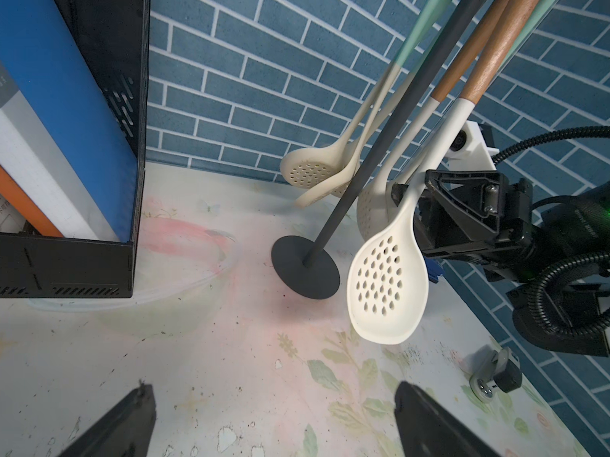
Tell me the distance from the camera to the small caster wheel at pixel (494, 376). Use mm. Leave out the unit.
464
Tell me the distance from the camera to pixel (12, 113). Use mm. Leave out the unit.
162
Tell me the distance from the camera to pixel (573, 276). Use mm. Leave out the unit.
272
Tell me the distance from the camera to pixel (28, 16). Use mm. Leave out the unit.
217
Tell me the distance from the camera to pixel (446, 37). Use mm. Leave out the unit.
262
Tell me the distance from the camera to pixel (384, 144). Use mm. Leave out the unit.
335
